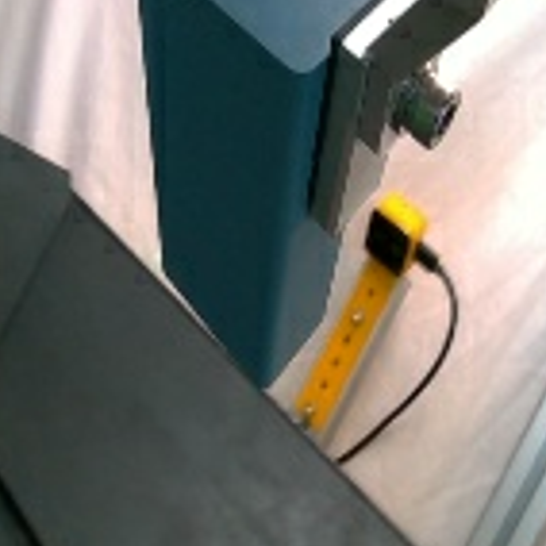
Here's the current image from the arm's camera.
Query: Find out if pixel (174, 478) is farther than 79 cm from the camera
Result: No.
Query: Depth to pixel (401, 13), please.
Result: About 10.2 cm.
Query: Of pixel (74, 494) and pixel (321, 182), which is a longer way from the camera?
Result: Pixel (74, 494).
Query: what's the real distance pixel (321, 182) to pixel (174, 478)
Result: About 39.5 cm.
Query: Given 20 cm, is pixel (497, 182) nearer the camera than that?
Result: No.
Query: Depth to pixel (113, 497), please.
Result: About 46.7 cm.
